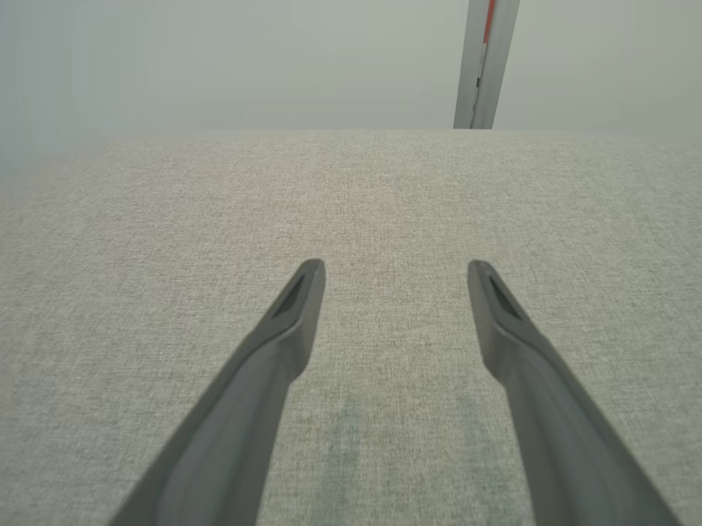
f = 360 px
the point at (548, 177) z-depth: 26.1 cm.
farther target (the point at (687, 369), the point at (216, 64)): The point at (216, 64).
the point at (395, 485) distance from viewpoint: 12.8 cm.
closer one (the point at (698, 48), the point at (594, 385)): The point at (594, 385).
est. distance the point at (216, 64) to the point at (548, 177): 52.6 cm.
camera depth of the point at (424, 496): 12.5 cm.
